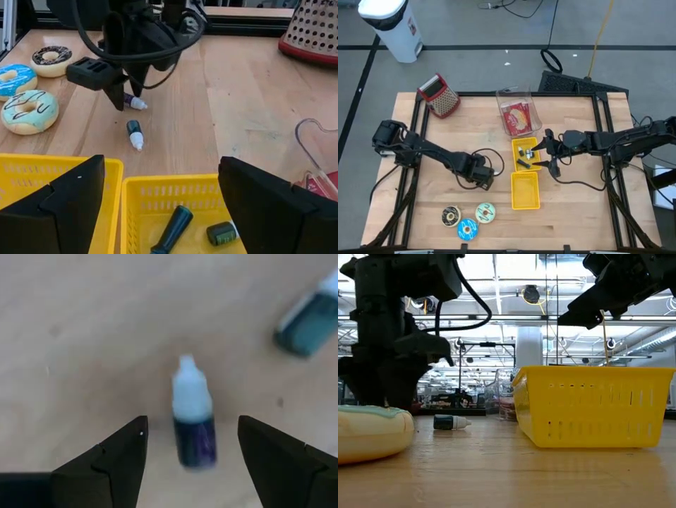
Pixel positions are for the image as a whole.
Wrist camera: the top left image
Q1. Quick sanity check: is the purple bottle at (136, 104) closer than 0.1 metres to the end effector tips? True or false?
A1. False.

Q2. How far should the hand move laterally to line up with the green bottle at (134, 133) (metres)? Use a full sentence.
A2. The left/right displacement of the green bottle at (134, 133) relative to the tool tip is 0.015 metres to the left.

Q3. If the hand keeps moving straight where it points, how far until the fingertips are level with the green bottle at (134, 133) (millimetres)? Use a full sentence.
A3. Counting only the direction the gripper points, the green bottle at (134, 133) is ahead of the jaw tips by 205 millimetres.

